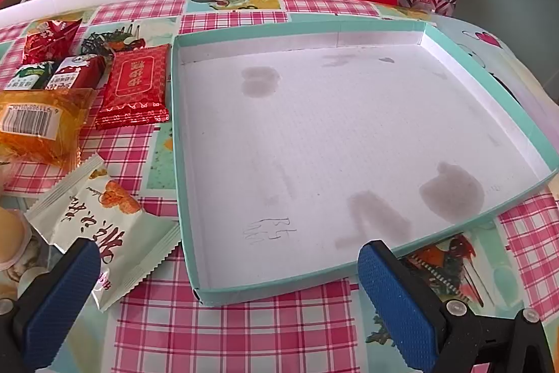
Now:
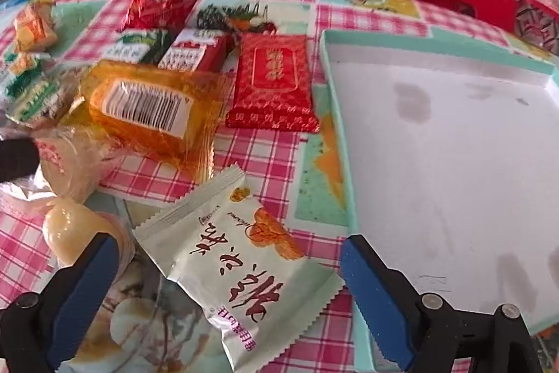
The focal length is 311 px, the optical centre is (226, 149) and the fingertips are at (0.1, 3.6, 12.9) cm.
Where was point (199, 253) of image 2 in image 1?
[67, 220]
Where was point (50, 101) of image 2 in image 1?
out of view
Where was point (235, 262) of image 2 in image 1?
[91, 221]
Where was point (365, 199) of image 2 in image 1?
[205, 165]
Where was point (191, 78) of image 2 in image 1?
[62, 94]
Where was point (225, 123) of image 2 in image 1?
[96, 126]
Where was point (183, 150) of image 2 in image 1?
[62, 152]
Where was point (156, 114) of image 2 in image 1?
[35, 125]
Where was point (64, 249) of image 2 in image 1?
out of view
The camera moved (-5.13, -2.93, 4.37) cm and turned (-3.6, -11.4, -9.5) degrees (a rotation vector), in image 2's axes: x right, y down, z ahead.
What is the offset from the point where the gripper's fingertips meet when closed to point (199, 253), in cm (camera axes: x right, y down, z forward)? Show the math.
Same point in image 1: (67, 220)
Lens distortion: large, but it has little effect on this depth
Without the rotation = (67, 220) rotated by (3.6, 11.4, 9.5) degrees = (133, 175)
Parallax in y = 175 − 253 = -78 px
Pixels from centre = 175 − 149 = 26 px
Depth = (focal length × move down − pixels from centre × move ahead) / parallax = (311 × (-2.93) − 26 × 4.37) / (-78) = (-911.23 − 113.62) / (-78) = -1024.85 / (-78) = 13.1 cm
Right of the camera ≈ -1.2 cm
Down from the camera ≈ 4.6 cm
From the fingertips = (right, down, depth) − fingertips = (-1.2, 4.6, 13.1) − (0.1, 3.6, 12.9) = (-1.3, 1.0, 0.2) cm
Is that point where the fingertips would close? yes
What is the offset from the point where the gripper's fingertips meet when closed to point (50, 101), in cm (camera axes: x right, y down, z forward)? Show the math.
Same point in image 1: out of view, so can't triangulate
Depth ≈ 21.0 cm
Right of the camera ≈ -13.6 cm
Down from the camera ≈ -3.7 cm
From the fingertips = (right, down, depth) − fingertips = (-13.6, -3.7, 21.0) − (0.1, 3.6, 12.9) = (-13.7, -7.3, 8.1) cm
Is that point where the fingertips would close? no
